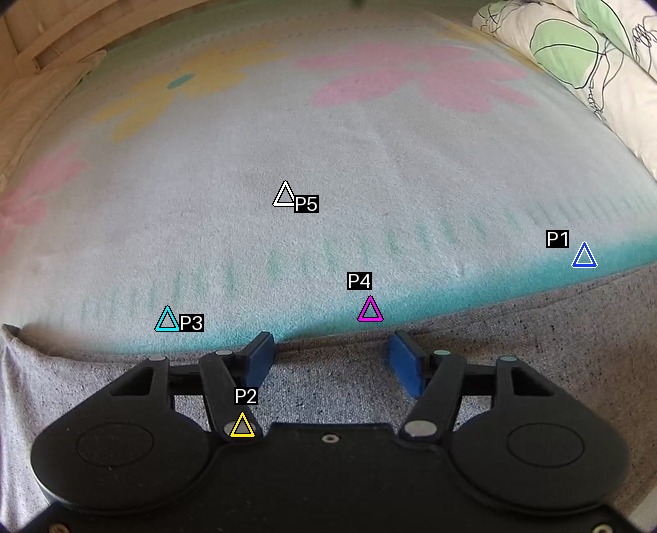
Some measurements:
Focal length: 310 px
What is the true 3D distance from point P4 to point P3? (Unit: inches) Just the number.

5

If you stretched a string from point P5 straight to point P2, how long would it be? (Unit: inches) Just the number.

7

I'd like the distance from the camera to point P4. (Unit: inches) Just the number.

7

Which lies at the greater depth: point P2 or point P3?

point P3

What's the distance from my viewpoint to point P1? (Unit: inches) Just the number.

7

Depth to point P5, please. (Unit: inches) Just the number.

8

